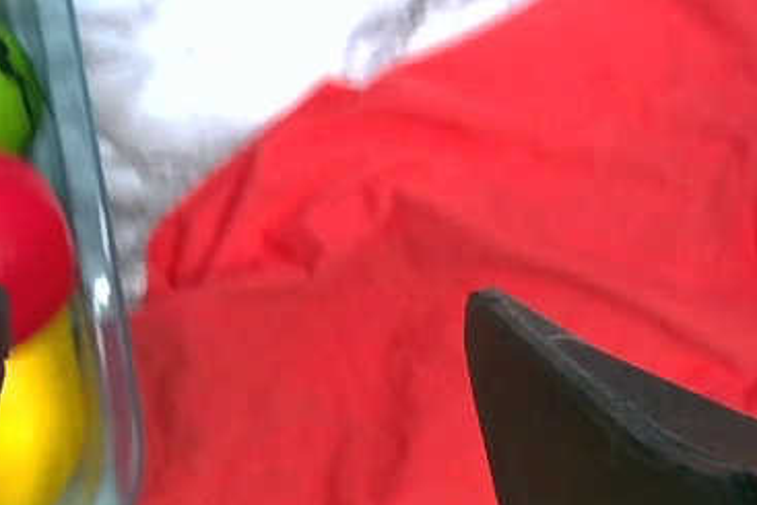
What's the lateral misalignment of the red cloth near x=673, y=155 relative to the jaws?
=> 8.0 in to the right
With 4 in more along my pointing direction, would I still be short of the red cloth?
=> Yes
